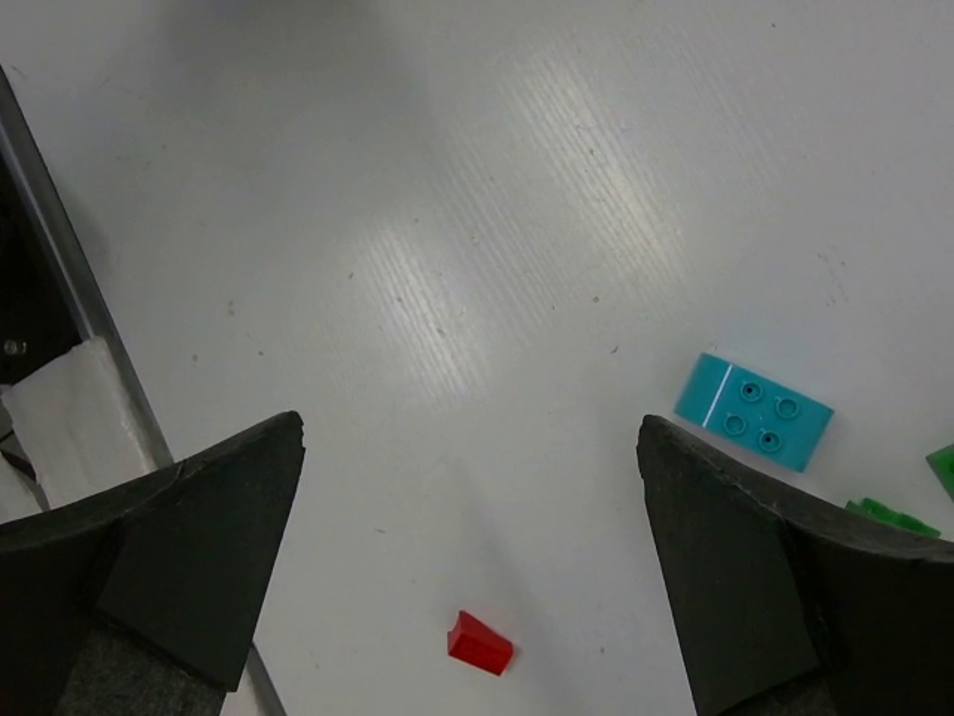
A horizontal line sweeps up the photo from the bottom edge. Which of the cyan plastic brick seen at (726, 399) or the red lego seen at (474, 642) does it touch first?
=> the red lego
When shrinking the frame from the right edge only, which survives the crop longest, the red lego seen at (474, 642) or the cyan plastic brick seen at (726, 399)?
=> the red lego
Looking at this photo, which side of the red lego seen at (474, 642) holds the cyan plastic brick seen at (726, 399), right or left?
=> right
